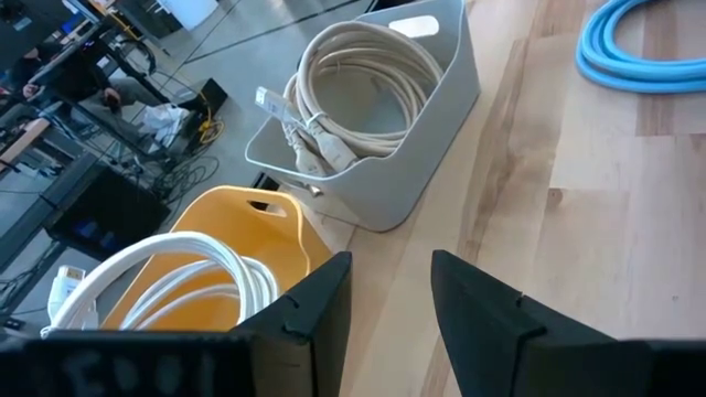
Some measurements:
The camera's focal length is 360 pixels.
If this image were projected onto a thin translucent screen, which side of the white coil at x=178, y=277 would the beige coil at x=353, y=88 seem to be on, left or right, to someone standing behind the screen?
left
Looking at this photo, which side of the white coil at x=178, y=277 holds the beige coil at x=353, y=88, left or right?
right
